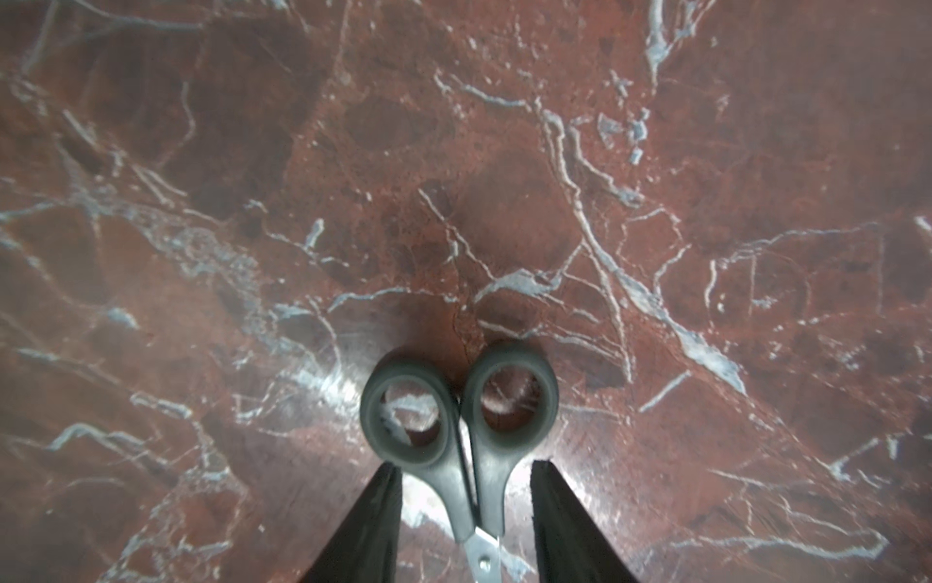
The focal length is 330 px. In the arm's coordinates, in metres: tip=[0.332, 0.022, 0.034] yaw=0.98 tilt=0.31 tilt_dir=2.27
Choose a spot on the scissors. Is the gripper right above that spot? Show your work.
Scissors: pixel (435, 462)
Spot straight below the gripper: (463, 449)
Error right in the picture ≈ -0.009 m
Error up in the picture ≈ -0.005 m
Picture right, in the arm's axes = (cos(yaw), sin(yaw)) = (cos(0.98), sin(0.98)) = (0.557, 0.830)
Picture up, in the arm's axes = (-sin(yaw), cos(yaw)) = (-0.830, 0.557)
Move = error right × picture right + error up × picture up = -0.009 × (0.557, 0.830) + (-0.005) × (-0.830, 0.557) = (-0.001, -0.010) m
Goal = tip + move = (0.332, 0.022) + (-0.001, -0.010) = (0.331, 0.012) m
Distance to move = √((-0.001)² + (-0.010)²) = 0.010 m
Lined up (within 0.02 m)? 0.010 < 0.02, so yes
